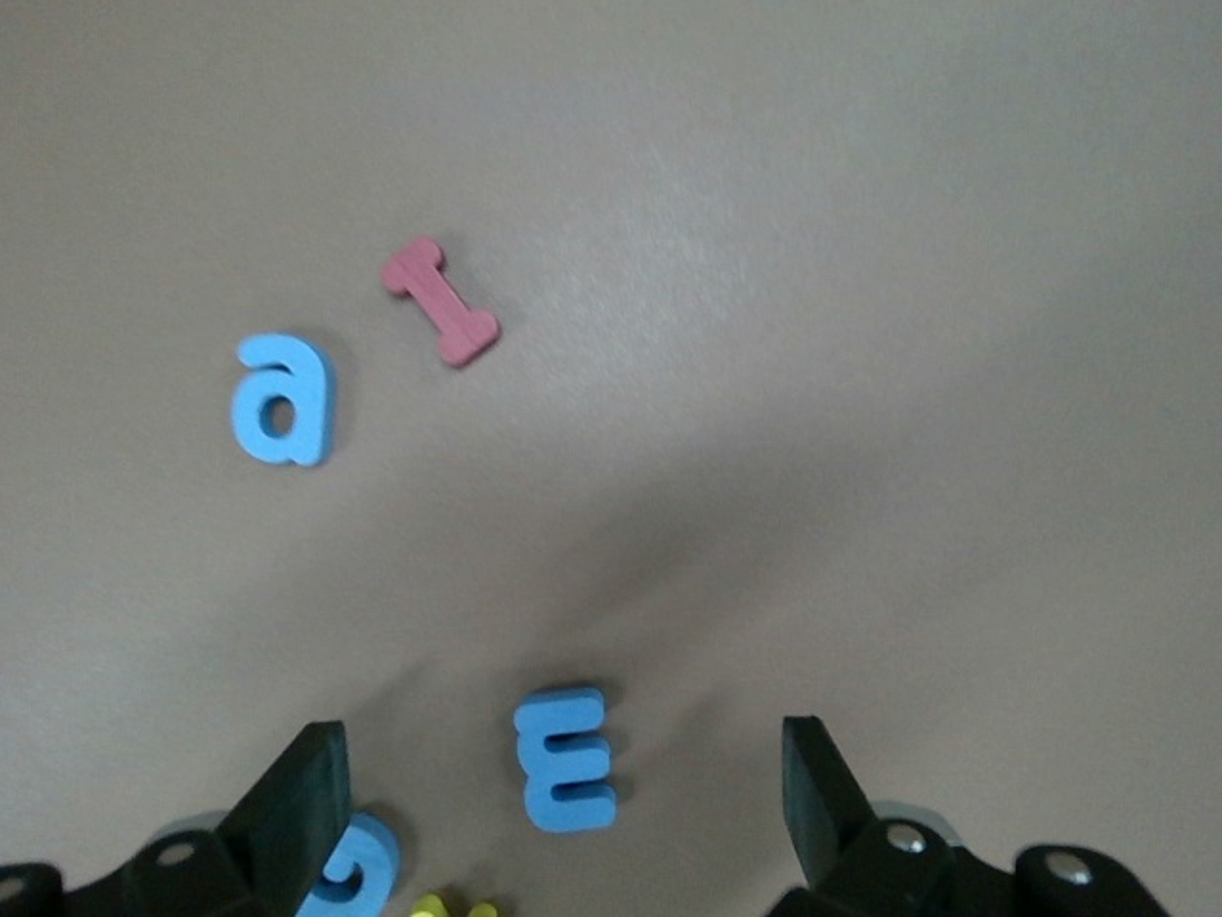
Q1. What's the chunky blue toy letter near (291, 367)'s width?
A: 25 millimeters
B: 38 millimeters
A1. A

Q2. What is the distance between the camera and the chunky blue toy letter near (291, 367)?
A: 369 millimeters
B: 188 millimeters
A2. B

